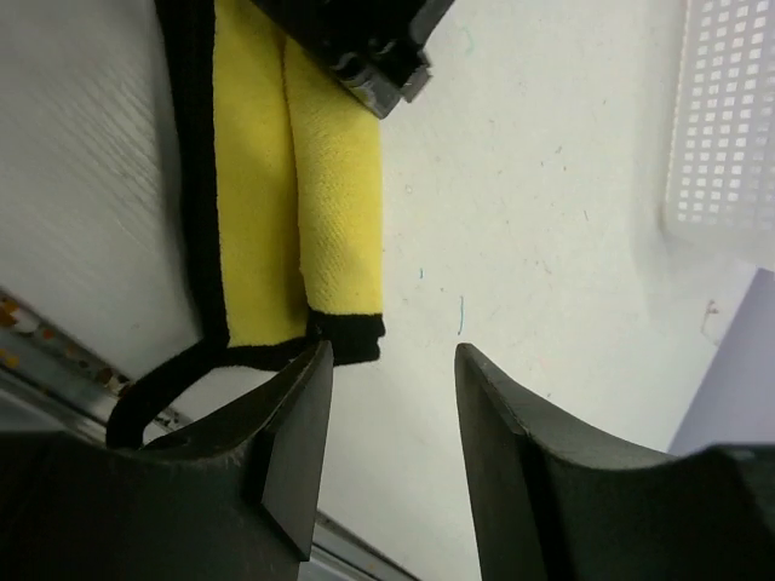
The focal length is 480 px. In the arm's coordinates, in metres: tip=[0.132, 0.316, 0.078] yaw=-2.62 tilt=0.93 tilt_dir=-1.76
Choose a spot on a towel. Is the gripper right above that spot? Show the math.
Towel: pixel (281, 172)
Where the gripper would land: (312, 324)
Error right in the picture ≈ -0.002 m
Error up in the picture ≈ 0.057 m
Picture right, in the arm's axes = (cos(yaw), sin(yaw)) = (cos(-2.62), sin(-2.62)) = (-0.867, -0.498)
Picture up, in the arm's axes = (-sin(yaw), cos(yaw)) = (0.498, -0.867)
Move = error right * picture right + error up * picture up = -0.002 * (-0.867, -0.498) + 0.057 * (0.498, -0.867) = (0.030, -0.048) m
New position = tip + move = (0.132, 0.316) + (0.030, -0.048) = (0.162, 0.268) m
Length of the move = sqrt(0.030^2 + (-0.048)^2) = 0.057 m
Lined up (within 0.02 m)? 0.057 >= 0.02, so no
